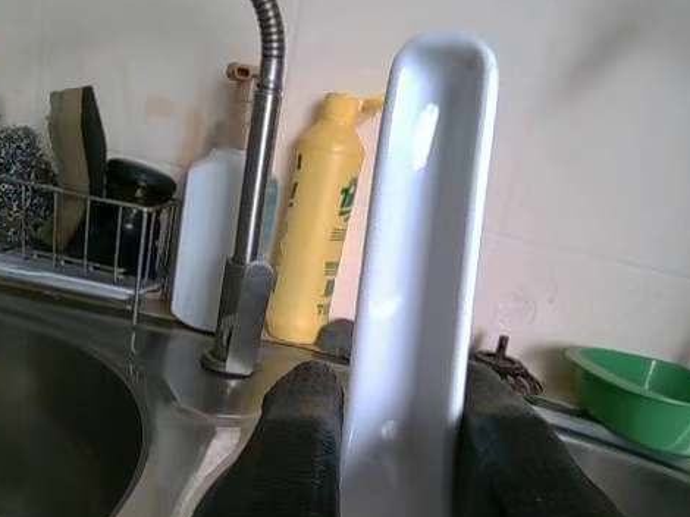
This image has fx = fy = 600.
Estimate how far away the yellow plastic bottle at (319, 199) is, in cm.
44.6
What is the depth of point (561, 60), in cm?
45.6
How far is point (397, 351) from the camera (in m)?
0.09
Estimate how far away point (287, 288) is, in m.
0.46
